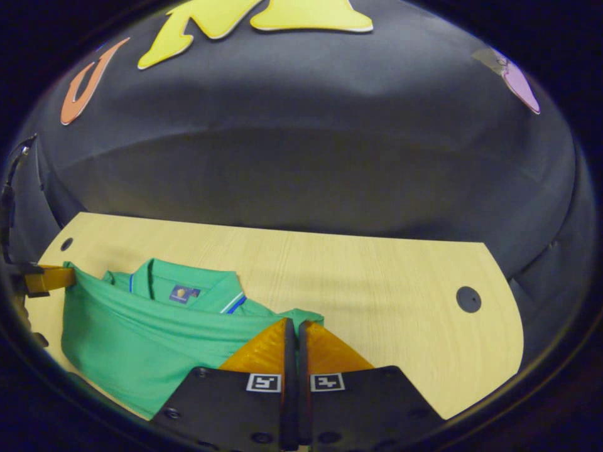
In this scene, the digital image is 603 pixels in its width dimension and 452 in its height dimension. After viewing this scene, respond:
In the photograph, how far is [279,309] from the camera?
8.31 inches

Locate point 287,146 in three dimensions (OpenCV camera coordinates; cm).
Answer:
(-1.6, -11.0, 23.0)

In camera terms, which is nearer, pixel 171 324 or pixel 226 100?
pixel 171 324

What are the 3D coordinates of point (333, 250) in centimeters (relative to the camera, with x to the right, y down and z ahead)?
(4.9, 4.2, 29.8)

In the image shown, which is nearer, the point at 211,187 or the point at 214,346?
the point at 214,346

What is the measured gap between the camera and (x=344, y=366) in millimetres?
74

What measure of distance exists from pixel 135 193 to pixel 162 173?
108 mm

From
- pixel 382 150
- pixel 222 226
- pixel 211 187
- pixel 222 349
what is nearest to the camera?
pixel 222 349

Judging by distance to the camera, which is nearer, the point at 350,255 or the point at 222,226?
the point at 350,255

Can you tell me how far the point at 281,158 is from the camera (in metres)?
0.24

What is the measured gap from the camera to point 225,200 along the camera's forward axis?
300mm

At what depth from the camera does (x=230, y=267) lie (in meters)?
0.26

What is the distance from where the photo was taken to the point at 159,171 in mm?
259

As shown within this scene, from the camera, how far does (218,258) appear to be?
27.3cm

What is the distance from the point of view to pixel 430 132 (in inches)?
7.38

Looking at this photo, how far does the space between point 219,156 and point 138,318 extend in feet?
0.86

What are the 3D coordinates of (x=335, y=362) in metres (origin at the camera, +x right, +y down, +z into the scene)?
(0.018, 0.077, 0.078)

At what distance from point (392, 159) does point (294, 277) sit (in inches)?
8.41

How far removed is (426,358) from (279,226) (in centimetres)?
31.0

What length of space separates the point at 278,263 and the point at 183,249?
0.518 ft

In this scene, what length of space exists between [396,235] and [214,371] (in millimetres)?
342

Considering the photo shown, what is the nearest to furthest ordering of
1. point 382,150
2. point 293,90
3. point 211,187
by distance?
point 293,90 < point 382,150 < point 211,187

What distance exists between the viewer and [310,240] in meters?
0.32
